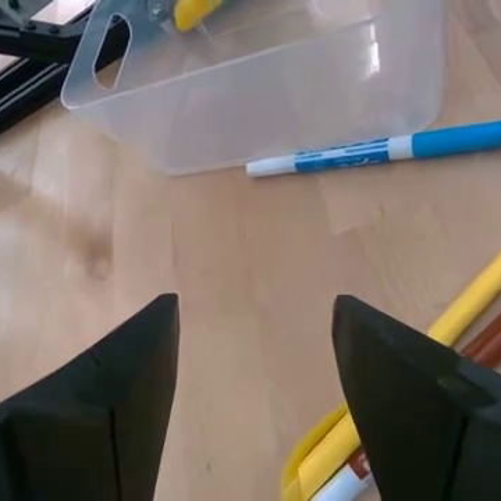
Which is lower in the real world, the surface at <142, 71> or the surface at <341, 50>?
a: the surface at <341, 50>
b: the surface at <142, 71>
b

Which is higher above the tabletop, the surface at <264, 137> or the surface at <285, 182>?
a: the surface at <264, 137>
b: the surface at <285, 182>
a

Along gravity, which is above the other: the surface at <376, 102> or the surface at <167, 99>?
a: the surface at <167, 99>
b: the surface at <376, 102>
a

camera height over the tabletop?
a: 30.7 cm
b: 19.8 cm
b

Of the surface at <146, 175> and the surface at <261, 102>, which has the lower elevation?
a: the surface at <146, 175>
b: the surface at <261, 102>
a

